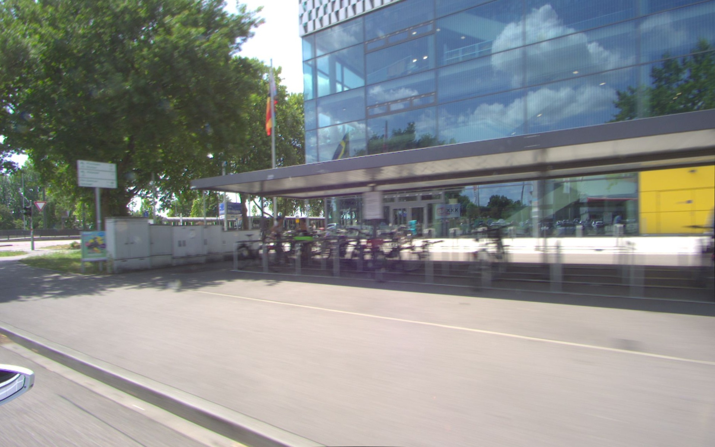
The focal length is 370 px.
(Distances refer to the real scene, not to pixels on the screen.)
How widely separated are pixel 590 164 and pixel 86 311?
989 centimetres

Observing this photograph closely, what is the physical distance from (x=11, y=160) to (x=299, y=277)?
52.5ft

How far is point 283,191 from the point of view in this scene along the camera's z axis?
38.3 ft

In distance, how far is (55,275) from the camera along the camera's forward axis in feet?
33.6

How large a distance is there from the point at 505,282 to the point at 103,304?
7975 millimetres

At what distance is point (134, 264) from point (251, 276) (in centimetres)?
424

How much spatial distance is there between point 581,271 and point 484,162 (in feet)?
13.5

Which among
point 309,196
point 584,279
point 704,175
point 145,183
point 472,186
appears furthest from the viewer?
point 145,183

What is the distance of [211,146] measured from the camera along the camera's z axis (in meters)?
12.9

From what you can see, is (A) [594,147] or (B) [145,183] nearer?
(A) [594,147]

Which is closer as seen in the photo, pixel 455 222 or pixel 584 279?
pixel 584 279

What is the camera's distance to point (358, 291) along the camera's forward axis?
7410 mm

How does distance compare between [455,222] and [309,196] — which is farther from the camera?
[455,222]

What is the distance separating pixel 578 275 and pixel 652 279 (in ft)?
4.35

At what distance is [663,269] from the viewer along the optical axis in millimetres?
8805

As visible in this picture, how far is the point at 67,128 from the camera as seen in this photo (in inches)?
457

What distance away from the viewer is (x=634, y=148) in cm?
631

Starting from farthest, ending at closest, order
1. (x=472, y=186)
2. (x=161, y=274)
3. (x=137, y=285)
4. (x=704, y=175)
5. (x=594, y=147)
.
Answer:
(x=704, y=175) → (x=472, y=186) → (x=161, y=274) → (x=137, y=285) → (x=594, y=147)

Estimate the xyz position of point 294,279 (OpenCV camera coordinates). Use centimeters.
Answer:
(-155, 117, 898)

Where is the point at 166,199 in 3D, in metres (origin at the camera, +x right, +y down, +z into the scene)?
(-19.28, -2.98, 36.80)

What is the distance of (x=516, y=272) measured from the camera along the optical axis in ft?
30.0

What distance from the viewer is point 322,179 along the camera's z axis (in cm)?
961

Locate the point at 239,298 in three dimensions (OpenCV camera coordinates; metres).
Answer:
(-2.27, 1.25, 7.00)
